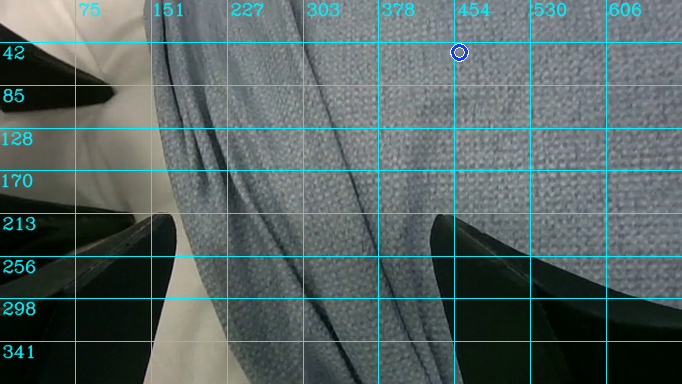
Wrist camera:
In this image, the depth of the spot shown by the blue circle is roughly 17.5 centimetres.
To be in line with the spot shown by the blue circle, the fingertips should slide 6.2 centimetres right.
